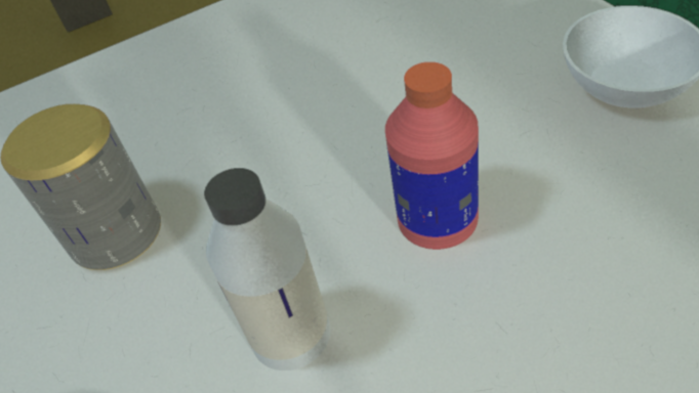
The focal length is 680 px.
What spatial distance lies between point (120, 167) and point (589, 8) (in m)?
0.475

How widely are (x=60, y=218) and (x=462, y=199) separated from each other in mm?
279

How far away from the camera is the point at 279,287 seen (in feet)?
1.280

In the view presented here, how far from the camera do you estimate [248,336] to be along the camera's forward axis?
43.6 centimetres

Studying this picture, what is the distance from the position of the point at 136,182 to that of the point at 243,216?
189 millimetres

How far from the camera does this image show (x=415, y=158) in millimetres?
437

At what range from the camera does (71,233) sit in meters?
0.500

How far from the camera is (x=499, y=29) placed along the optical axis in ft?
2.212

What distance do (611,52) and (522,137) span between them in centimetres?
13.2

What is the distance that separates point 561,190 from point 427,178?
13.8 cm

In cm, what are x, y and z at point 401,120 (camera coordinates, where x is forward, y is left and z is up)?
(44.0, -3.3, 4.9)

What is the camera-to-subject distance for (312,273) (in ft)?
1.376

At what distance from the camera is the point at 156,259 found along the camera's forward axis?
53.7 cm

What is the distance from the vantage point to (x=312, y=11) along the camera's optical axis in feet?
2.423

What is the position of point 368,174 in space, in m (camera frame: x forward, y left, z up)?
(0.566, -0.016, 0.018)

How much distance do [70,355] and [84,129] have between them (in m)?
0.158

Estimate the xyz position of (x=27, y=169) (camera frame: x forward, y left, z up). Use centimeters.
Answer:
(45.9, 20.9, 1.8)

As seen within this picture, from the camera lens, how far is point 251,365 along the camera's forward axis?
463mm
